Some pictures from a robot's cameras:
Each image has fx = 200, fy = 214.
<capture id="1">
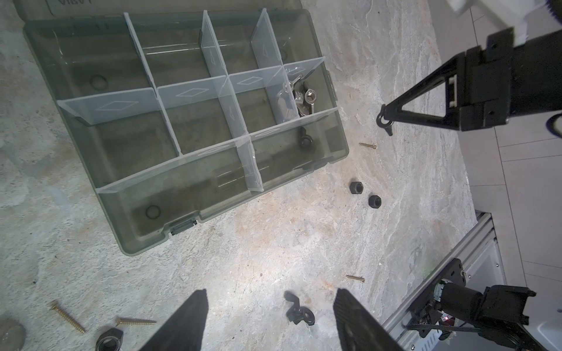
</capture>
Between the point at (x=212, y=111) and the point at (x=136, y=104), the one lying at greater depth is the point at (x=212, y=111).
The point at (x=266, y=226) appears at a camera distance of 29 centimeters.
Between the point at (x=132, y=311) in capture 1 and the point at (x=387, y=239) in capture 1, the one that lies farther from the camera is the point at (x=387, y=239) in capture 1.
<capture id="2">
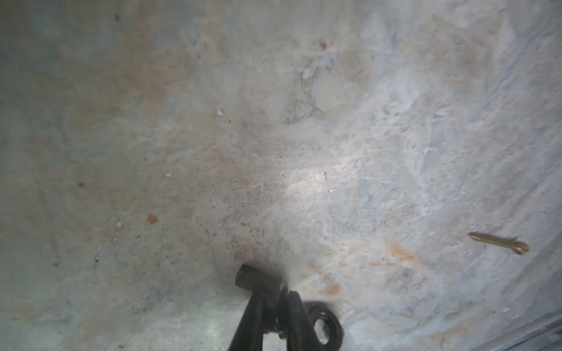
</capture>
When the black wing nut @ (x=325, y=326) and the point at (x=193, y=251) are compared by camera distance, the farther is the black wing nut @ (x=325, y=326).
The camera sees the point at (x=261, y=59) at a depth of 6 centimeters.
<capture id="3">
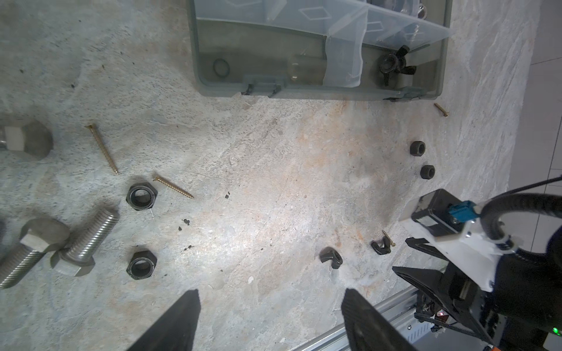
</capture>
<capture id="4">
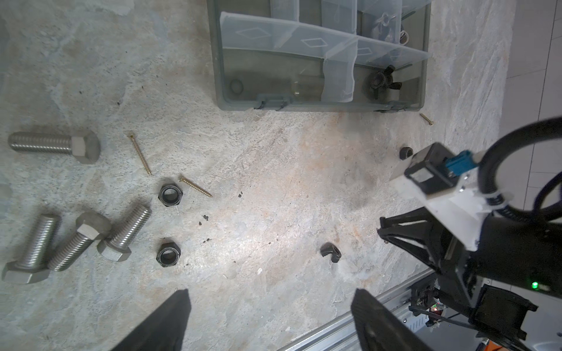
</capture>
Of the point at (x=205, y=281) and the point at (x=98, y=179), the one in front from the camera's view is the point at (x=98, y=179).
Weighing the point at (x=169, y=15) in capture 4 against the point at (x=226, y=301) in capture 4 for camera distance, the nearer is the point at (x=169, y=15) in capture 4.
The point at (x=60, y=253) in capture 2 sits 8 centimeters from the camera.
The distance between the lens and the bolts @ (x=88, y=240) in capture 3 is 15 centimeters.
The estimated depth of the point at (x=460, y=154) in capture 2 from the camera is 9 centimeters.
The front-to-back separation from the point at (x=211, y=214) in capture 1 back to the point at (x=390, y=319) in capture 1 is 17 centimeters.
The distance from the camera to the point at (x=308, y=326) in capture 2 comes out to 7 centimeters.
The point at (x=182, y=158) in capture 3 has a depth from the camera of 19 centimeters.
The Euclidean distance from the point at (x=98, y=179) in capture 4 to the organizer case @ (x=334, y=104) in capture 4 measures 25 centimeters.
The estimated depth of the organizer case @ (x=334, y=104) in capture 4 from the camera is 23 centimeters.
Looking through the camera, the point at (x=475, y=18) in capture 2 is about 7 centimeters away.
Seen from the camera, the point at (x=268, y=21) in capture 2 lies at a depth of 6 centimeters.
